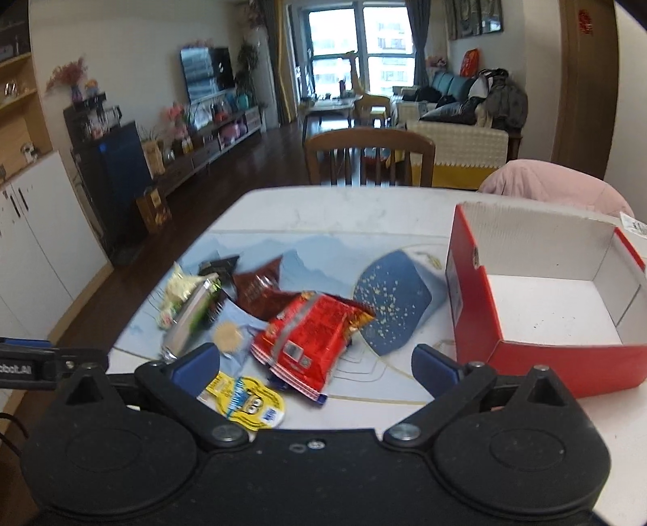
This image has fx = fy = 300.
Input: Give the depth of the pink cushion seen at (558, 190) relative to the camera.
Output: 613 millimeters
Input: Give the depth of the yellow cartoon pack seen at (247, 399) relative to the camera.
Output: 276 millimeters
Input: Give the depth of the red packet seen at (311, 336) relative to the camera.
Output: 286 millimeters
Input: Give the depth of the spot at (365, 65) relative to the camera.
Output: 3856 millimeters
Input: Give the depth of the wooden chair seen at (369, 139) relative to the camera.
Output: 944 millimeters
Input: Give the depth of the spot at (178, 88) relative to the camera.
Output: 2617 millimeters
